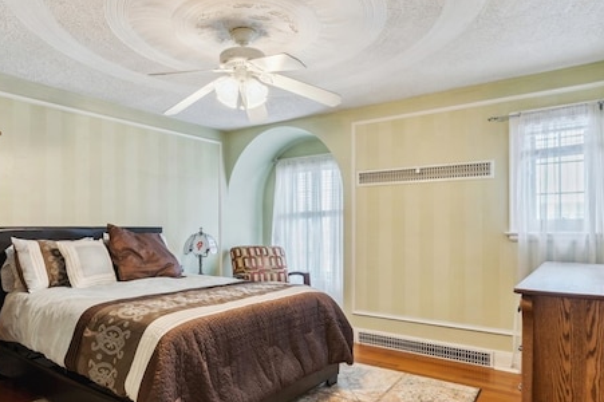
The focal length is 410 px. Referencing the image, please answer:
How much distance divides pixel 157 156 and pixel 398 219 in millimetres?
2573

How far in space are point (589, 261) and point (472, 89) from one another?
1.65 m

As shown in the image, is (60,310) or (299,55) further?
(299,55)

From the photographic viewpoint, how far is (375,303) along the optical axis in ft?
13.4

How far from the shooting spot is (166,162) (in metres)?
4.35

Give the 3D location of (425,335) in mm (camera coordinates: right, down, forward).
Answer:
(1124, 1254, 3804)

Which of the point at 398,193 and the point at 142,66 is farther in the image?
the point at 398,193

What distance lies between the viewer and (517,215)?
3.45 m

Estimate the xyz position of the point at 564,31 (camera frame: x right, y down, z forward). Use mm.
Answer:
(1603, -1035, 2760)

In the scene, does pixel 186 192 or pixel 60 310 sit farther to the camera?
pixel 186 192

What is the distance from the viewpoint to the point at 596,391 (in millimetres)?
1696

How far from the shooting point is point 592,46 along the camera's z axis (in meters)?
3.00

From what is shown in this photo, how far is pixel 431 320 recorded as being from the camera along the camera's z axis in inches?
149

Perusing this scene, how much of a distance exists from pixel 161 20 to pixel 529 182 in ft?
9.68

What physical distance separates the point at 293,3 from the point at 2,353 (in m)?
3.12

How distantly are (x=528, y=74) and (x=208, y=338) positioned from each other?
3.21 meters

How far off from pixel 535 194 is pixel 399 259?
48.3 inches

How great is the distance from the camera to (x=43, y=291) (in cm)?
263

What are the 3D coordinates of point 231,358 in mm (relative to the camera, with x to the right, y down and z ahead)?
(-377, 829, 2052)

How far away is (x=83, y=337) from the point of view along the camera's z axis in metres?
2.08

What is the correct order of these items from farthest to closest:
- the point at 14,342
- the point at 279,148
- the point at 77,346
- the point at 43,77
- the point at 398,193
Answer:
the point at 279,148
the point at 398,193
the point at 43,77
the point at 14,342
the point at 77,346

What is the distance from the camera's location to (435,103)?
3.89 m

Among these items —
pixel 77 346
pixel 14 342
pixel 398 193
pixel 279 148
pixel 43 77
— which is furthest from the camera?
pixel 279 148
